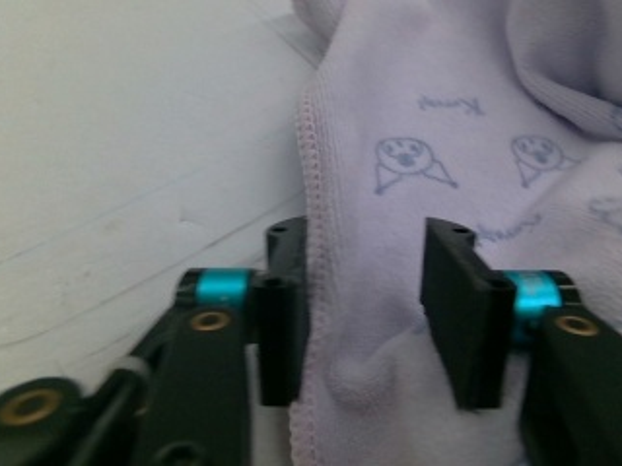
Camera distance of the spot at (529, 82) in centimeters? Roughly is fine. Use a full sentence. -> By my estimate, the spot at (529, 82) is 17 centimetres from the camera.
Compute the depth of the towel at (498, 146) in camera coordinates. Measure in centimeters. Roughly is fine. Use a full sentence. -> Looking through the camera, the towel at (498, 146) is about 15 centimetres away.
Is the gap between the camera and the spot at (111, 51) smaller than 39 centimetres? Answer yes or no. -> Yes.
distance the spot at (529, 82) and the towel at (498, 146)
Measure in centimeters. Roughly is fine. Use a full sentence. -> The direct distance between the spot at (529, 82) and the towel at (498, 146) works out to 4 centimetres.
What's the straight distance from the spot at (241, 263) over to the spot at (552, 158) in centimeters? Roughly is fine. Use a full sentence. -> The vector from the spot at (241, 263) to the spot at (552, 158) has a length of 12 centimetres.
